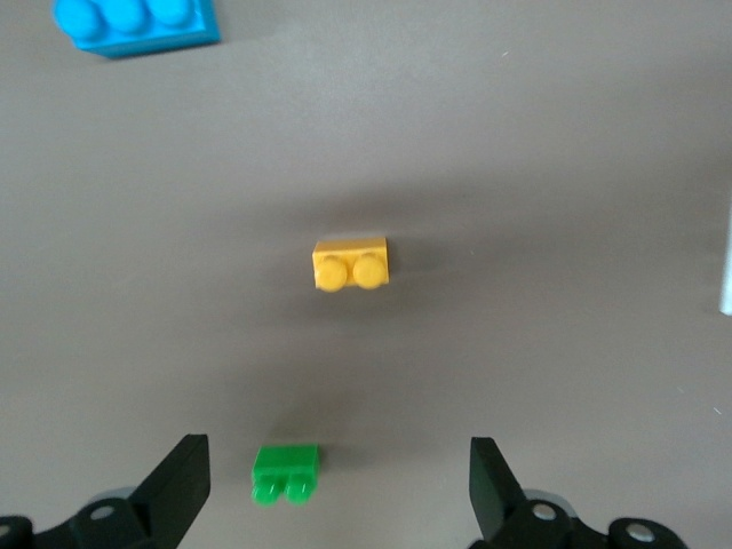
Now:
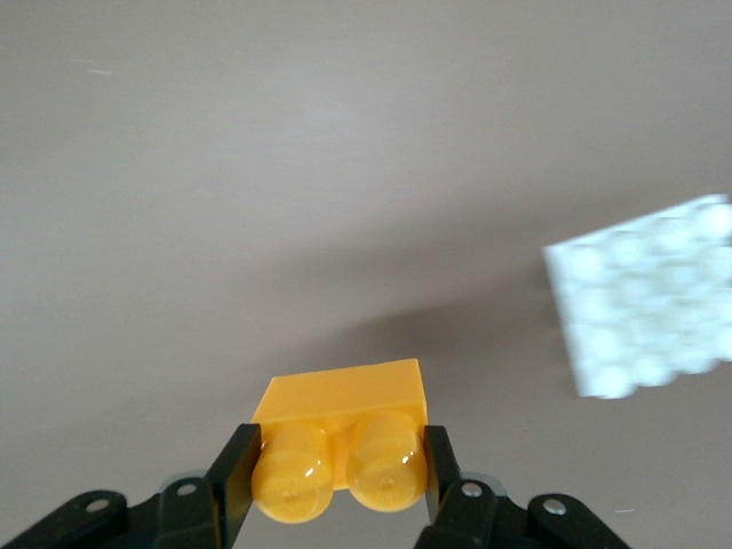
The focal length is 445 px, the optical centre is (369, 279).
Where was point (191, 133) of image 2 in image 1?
[483, 25]
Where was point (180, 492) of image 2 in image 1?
on the gripper
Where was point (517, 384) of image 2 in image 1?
[677, 295]
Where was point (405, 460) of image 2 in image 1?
moved
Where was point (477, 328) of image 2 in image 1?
[662, 243]
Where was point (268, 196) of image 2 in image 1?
[531, 96]
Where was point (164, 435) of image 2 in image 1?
[381, 292]
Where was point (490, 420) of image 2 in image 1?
[646, 321]
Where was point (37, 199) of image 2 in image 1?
[329, 61]
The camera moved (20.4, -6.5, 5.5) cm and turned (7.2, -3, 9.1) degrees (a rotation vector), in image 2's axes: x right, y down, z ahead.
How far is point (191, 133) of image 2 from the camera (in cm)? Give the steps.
In image 1: (483, 25)
Lens distortion: small
Without the rotation = (483, 25) rotated by (-7.2, 3, -9.1) degrees = (465, 76)
Disparity in x = 465 - 191 = 274 px
Pixels from centre = 465 - 369 = 96 px
Depth = (focal length * move right - pixels from centre * move ahead) / disparity = (445 * 20.4 - 96 * 5.5) / 274 = (9078 - 528) / 274 = 8550 / 274 = 31.2 cm
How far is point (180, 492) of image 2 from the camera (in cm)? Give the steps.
In image 1: it moves with the camera, so can't triangulate
Depth ~ 11.1 cm
